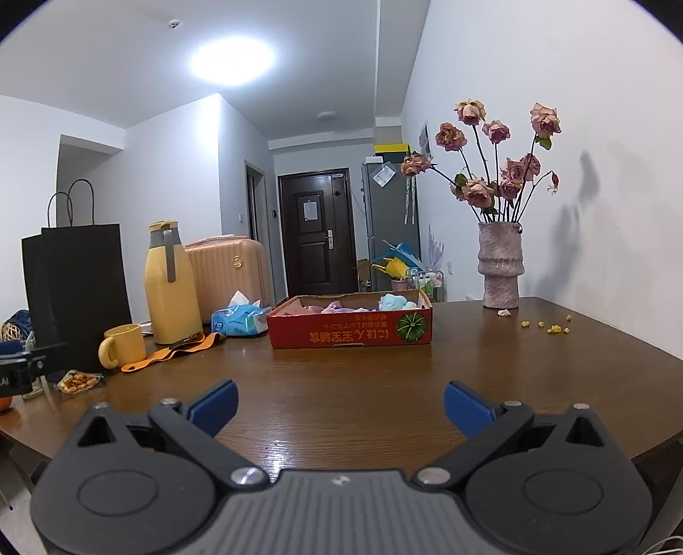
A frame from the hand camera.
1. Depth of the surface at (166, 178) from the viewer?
114.0 in
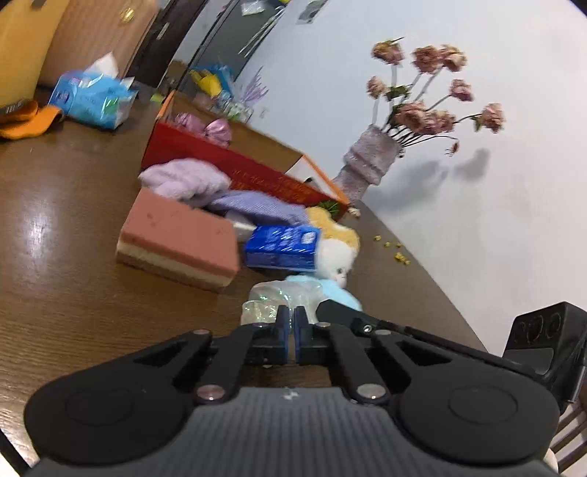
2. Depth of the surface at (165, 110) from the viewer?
12.5 in
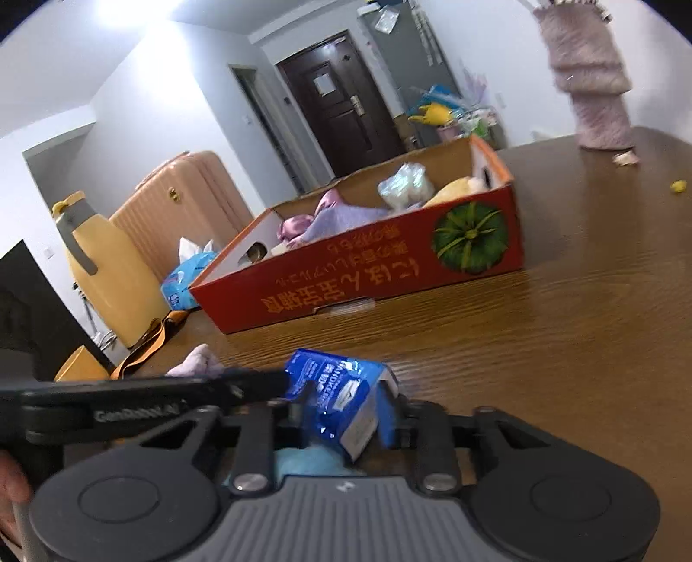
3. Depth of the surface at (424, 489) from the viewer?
2.2 in
